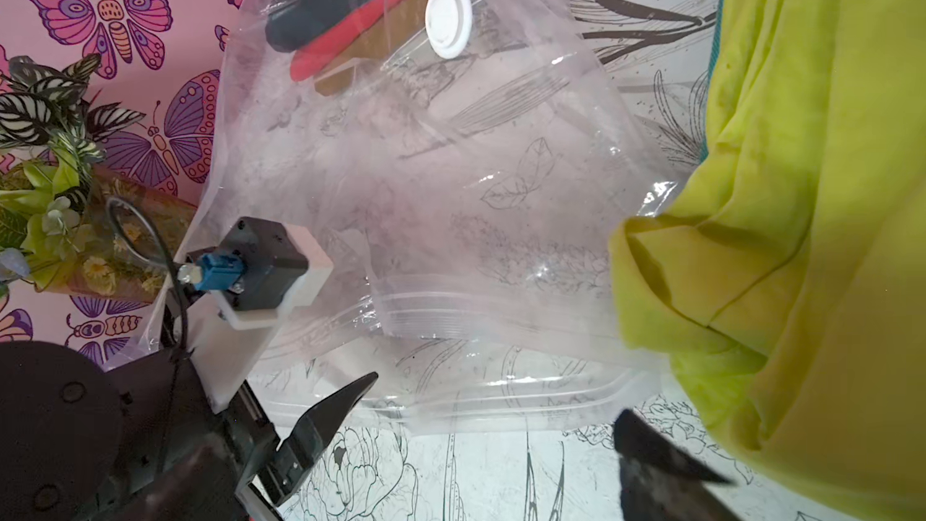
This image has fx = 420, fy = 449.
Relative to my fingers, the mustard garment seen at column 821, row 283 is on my right.
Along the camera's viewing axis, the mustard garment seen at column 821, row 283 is 13.1 centimeters out.
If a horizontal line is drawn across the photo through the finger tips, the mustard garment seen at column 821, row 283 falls above it.
